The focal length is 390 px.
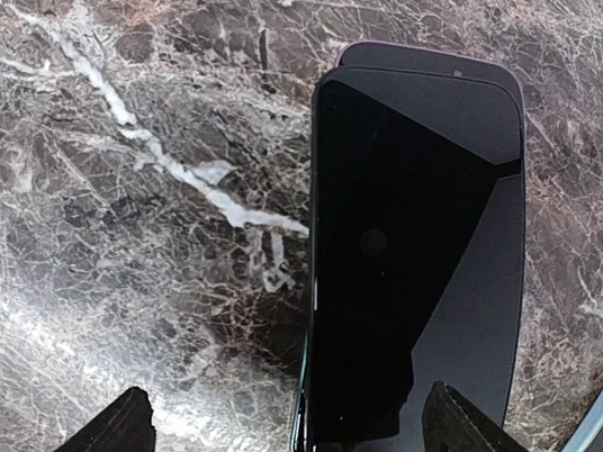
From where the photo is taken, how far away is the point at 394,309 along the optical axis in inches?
4.34

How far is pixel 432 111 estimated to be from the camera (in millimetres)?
112

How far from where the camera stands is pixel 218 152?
0.130 m

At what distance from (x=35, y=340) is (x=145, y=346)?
47mm

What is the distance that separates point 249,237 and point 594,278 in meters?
0.165

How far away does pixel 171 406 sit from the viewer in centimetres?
12.8

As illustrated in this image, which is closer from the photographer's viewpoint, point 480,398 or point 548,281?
point 480,398

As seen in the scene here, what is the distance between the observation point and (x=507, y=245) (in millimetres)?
113

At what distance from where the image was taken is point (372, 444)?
111 mm

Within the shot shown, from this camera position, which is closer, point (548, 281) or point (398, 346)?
point (398, 346)

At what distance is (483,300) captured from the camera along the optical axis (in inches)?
4.42

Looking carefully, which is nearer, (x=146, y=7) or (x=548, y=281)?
(x=146, y=7)

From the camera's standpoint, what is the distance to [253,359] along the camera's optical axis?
0.431 ft

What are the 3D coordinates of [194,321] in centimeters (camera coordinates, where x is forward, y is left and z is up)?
(12.9, 3.7, -3.3)

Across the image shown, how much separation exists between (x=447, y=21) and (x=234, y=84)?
94 mm

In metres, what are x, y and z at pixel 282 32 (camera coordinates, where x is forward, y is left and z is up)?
(0.132, 0.007, 0.073)

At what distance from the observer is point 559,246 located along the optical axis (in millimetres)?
148

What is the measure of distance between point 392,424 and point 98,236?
0.389ft

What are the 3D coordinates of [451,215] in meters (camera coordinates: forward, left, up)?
(0.112, -0.046, 0.003)

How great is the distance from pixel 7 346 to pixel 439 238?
0.166 meters

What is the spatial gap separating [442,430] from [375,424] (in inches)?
0.96
